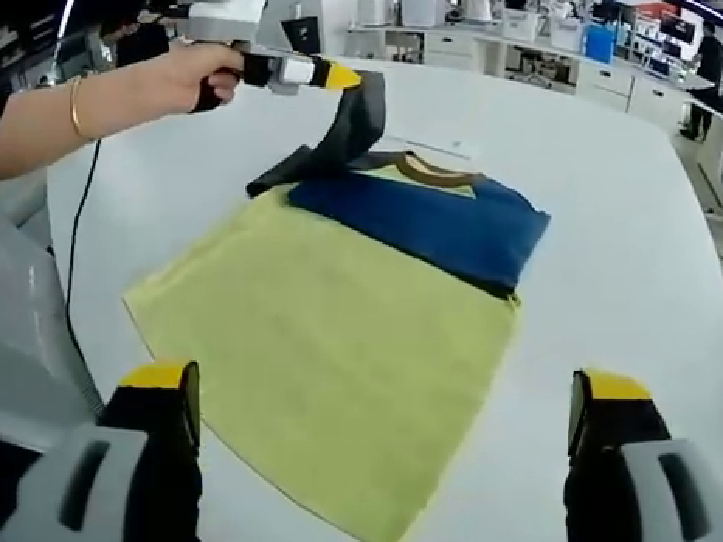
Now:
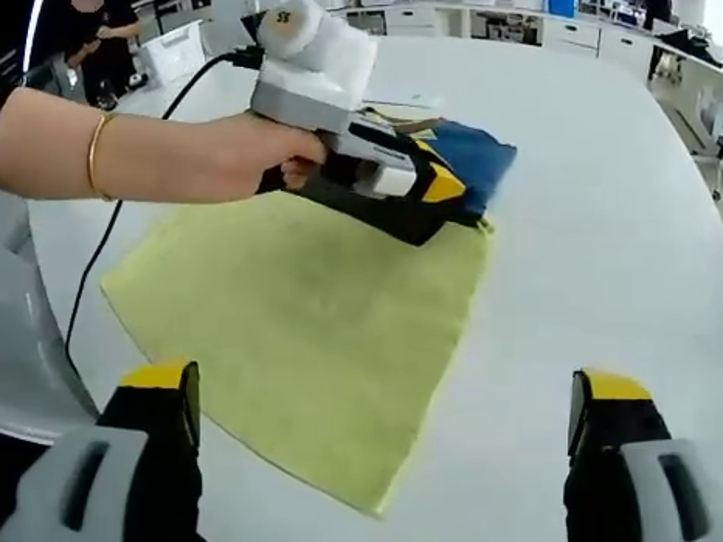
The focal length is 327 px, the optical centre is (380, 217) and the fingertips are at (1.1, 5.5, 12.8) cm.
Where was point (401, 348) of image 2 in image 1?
[425, 409]
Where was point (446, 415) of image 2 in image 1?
[460, 474]
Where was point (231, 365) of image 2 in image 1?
[258, 401]
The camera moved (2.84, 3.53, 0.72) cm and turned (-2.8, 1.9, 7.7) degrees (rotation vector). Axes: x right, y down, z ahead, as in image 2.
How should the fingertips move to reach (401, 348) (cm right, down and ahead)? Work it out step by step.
Match in image 1: (425, 409)
Lens distortion: too large to triangulate
Estimated depth ≈ 20.4 cm
Right of the camera ≈ 1.4 cm
Down from the camera ≈ 8.7 cm
Offset = (right, down, depth) − fingertips = (1.4, 8.7, 20.4) − (1.1, 5.5, 12.8) = (0.3, 3.2, 7.6) cm
Would the fingertips close on that exact spot? no
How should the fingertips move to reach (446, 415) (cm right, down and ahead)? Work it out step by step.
Match in image 1: (460, 474)
Lens distortion: too large to triangulate
Estimated depth ≈ 16.6 cm
Right of the camera ≈ 3.9 cm
Down from the camera ≈ 11.8 cm
Offset = (right, down, depth) − fingertips = (3.9, 11.8, 16.6) − (1.1, 5.5, 12.8) = (2.8, 6.3, 3.8) cm
Would the fingertips close on that exact spot? no
